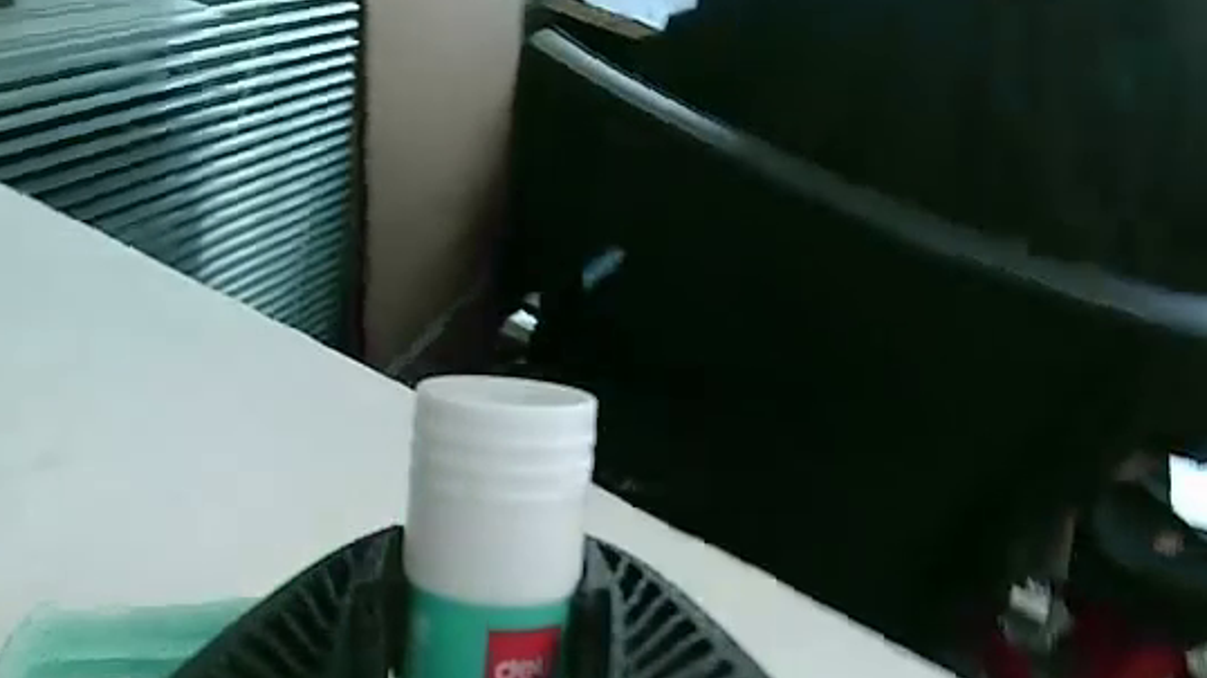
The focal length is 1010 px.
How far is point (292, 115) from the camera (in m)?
1.26
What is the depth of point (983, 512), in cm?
77.4
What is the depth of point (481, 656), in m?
0.13
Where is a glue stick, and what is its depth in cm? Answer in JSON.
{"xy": [494, 512], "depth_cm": 12.6}
